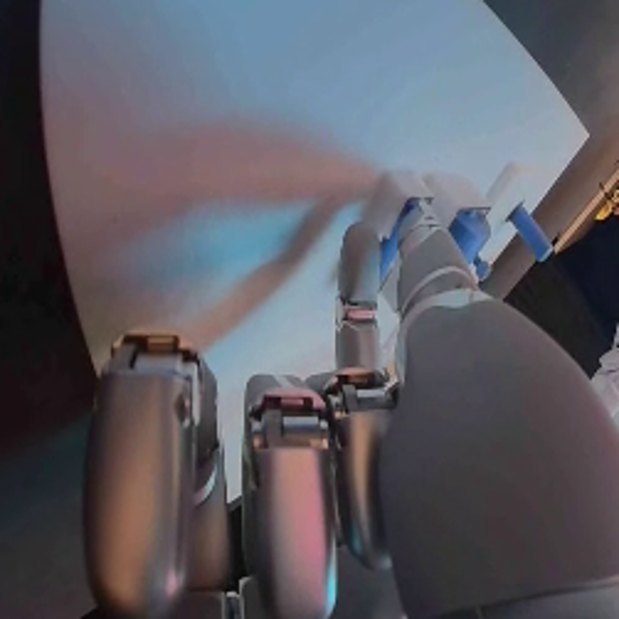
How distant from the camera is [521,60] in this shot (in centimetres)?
11.0

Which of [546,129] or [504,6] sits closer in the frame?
[504,6]

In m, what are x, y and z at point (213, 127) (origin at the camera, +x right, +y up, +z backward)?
(-0.024, 0.034, -0.076)

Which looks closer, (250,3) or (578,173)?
(250,3)

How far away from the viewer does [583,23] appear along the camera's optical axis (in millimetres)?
109

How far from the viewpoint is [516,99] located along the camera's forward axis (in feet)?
0.424

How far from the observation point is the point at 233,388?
171mm

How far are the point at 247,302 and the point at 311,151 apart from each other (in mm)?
54

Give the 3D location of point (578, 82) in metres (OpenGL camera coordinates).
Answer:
(0.166, 0.129, -0.151)

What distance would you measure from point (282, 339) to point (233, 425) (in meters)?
0.066

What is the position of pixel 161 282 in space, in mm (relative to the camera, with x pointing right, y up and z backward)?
(-45, 7, -98)

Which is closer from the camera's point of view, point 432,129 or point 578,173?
point 432,129

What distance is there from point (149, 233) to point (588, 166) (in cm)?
48.9

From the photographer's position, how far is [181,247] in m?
0.095

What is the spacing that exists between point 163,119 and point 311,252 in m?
0.076

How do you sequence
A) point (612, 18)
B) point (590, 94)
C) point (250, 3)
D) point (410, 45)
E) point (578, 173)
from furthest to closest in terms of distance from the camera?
point (578, 173) > point (590, 94) > point (612, 18) > point (410, 45) > point (250, 3)

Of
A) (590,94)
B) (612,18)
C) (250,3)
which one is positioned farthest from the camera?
(590,94)

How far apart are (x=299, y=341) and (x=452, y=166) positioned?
0.109m

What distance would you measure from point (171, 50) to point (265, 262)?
0.070 meters

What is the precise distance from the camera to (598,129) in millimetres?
239

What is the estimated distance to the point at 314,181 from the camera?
107mm

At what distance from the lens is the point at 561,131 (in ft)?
0.609

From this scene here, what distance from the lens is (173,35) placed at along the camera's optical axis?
2.24 inches
